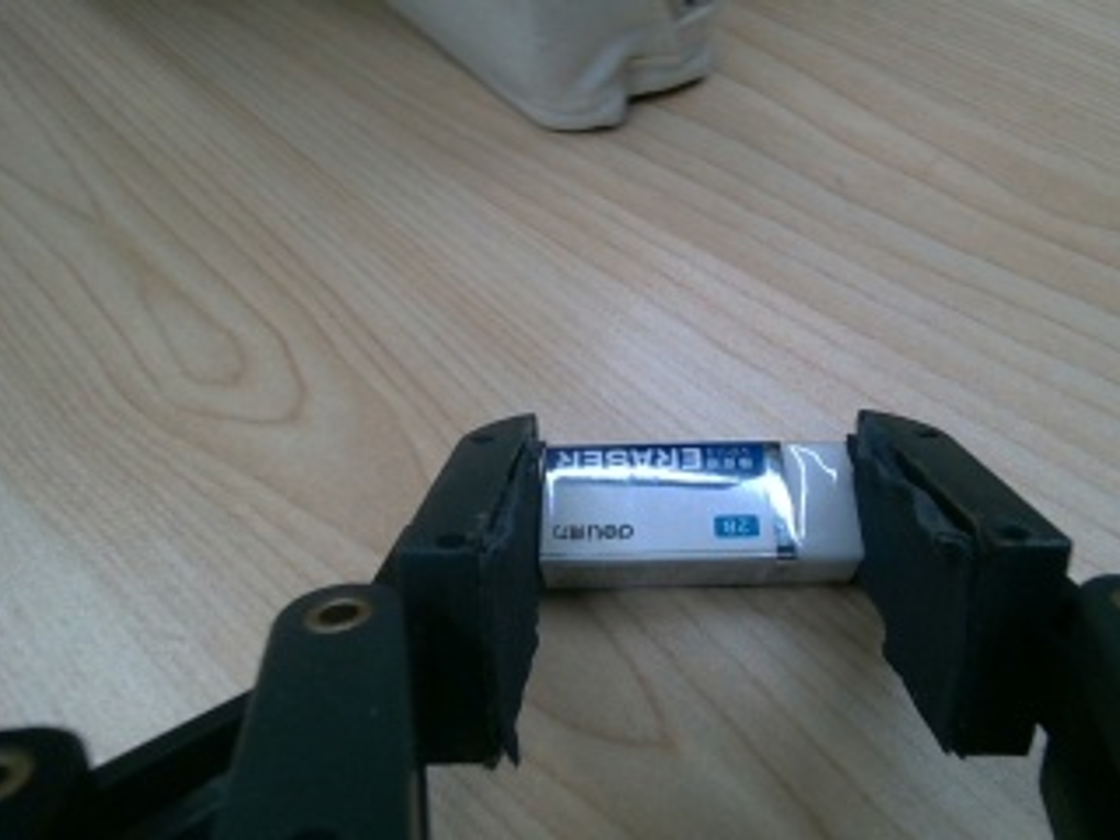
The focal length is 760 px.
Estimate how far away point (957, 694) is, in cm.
6.7
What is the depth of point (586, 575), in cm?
9.2
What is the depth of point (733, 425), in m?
0.122
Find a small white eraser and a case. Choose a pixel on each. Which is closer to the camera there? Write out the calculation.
Small white eraser: at (684, 516), depth ≈ 9.0 cm
Case: at (579, 61), depth ≈ 15.2 cm
Compare the depths: 9.0 < 15.2
Answer: small white eraser
